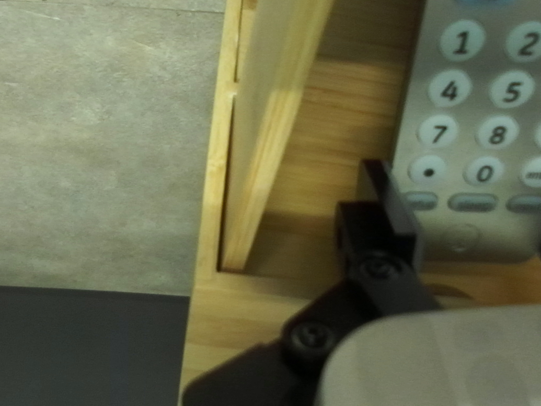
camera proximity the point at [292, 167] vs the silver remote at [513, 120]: the silver remote at [513, 120]
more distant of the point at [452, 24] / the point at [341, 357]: the point at [452, 24]
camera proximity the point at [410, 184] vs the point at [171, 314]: the point at [410, 184]
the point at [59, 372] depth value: 49.5 cm
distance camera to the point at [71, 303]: 52.1 cm
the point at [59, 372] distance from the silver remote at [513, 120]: 46.5 cm
